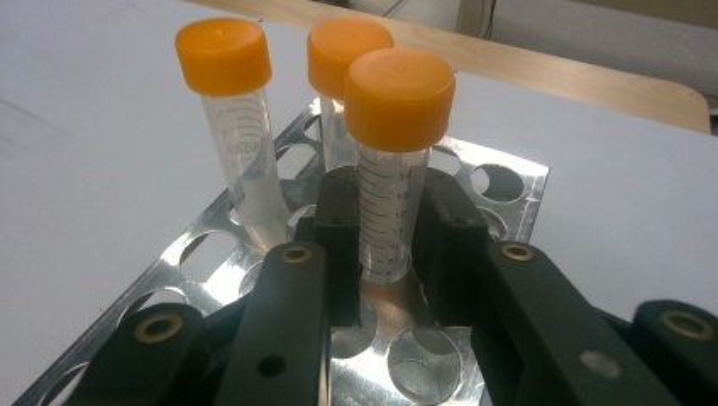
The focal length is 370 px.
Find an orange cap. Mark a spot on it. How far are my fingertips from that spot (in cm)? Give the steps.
Where the fingertips would meet: pixel (387, 224), depth: about 11.2 cm
Orange cap: pixel (220, 44), depth: about 8.3 cm
Ahead = object depth - fingertip depth = 8.3 - 11.2 = -2.9 cm
Right of the fingertips: about -4.0 cm
Down from the fingertips: about -4.3 cm
Total distance = sqrt(ahead^2 + right^2 + down^2) = sqrt((-2.9)^2 + (-4.0)^2 + (-4.3)^2) = 6.5 cm
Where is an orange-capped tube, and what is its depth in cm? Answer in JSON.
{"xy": [400, 80], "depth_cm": 5.9}
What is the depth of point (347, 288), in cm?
8.1
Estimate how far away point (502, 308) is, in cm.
6.5
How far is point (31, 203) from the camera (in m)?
0.22
